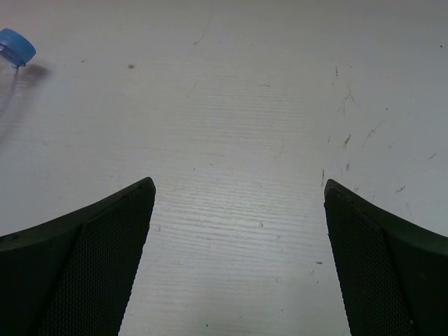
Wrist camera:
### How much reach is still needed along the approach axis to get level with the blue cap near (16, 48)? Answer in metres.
0.177m

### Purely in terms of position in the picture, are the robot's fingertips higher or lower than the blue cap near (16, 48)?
lower

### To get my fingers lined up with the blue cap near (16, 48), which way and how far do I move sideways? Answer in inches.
8.6in to the left

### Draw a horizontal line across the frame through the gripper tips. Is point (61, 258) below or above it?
below

